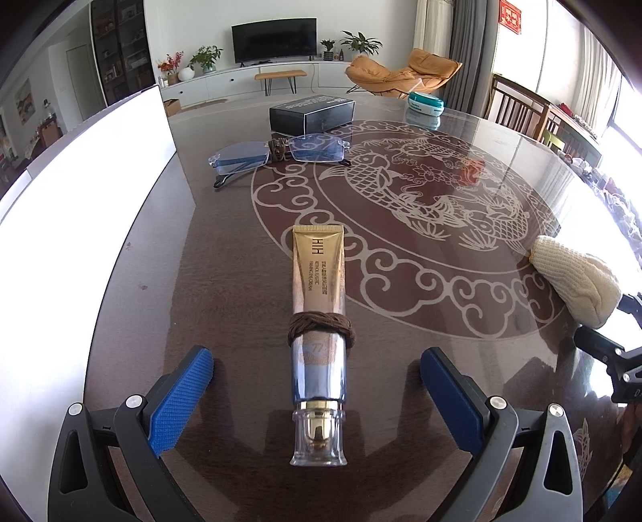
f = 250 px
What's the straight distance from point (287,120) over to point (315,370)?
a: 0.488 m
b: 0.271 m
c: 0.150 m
b
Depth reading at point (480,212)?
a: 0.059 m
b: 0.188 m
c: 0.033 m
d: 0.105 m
b
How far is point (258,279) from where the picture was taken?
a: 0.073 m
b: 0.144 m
b
